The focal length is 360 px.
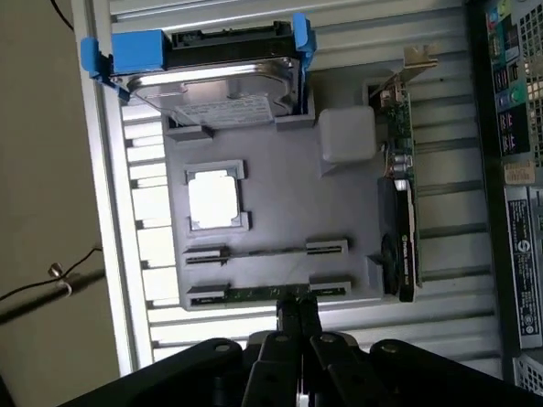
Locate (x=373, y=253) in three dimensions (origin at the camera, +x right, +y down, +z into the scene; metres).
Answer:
(0.091, 0.045, 0.321)

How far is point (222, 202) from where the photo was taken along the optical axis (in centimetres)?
31.7

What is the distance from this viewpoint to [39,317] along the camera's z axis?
4.304 ft

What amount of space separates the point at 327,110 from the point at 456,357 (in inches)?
11.12

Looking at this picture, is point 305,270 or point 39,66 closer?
point 305,270

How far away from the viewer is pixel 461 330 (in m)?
0.334

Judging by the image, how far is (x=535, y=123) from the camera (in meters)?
0.262

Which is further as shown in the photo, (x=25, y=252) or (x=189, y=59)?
(x=25, y=252)

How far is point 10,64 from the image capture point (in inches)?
51.86

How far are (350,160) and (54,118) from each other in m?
1.417

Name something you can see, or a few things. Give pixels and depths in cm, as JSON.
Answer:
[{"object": "expansion card", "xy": [401, 213], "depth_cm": 25.0}, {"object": "bare metal bracket", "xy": [417, 58], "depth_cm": 20.3}, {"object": "hard drive", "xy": [211, 85], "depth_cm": 19.7}, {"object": "processor chip", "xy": [213, 198], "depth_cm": 31.8}, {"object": "ram", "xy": [254, 294], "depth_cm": 31.9}]

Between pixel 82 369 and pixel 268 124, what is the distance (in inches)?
54.07

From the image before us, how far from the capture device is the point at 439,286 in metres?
0.334

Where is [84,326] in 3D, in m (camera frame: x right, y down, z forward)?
(-0.680, 0.447, 1.294)

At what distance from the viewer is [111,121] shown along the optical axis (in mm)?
349

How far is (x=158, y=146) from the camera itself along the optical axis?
1.129 ft

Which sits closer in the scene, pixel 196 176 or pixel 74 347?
pixel 196 176

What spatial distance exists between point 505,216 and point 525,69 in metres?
0.120
